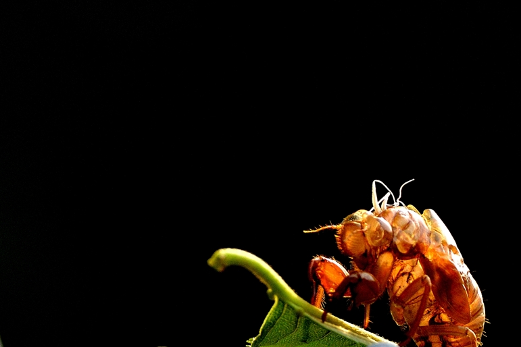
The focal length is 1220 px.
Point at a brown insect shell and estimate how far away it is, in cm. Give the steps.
Pixel: (449, 278)
Opposite edges: (426, 210), (466, 323)
Size in the image = √((466 - 426)² + (323 - 210)²) = 120 px
Physical size ≈ 2.1 cm
Depth = focal length · physical size / size in the image = 1220 · 2.1 / 120 = 21.4 cm
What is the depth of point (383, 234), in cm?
21.8
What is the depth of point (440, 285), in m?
0.217
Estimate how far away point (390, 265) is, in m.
0.220
